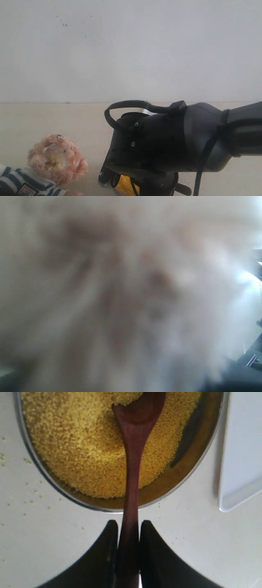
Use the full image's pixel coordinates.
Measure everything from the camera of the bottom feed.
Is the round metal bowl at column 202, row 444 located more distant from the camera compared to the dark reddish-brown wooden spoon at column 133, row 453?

Yes.

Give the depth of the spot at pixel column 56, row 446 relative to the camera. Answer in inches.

4.7 inches.

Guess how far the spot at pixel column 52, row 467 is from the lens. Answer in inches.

4.8 inches.

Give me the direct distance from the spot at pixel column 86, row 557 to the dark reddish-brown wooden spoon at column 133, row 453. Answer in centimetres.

6.4 centimetres.

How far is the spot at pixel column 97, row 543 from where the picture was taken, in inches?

3.5 inches.

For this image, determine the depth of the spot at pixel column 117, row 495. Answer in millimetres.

149 millimetres.

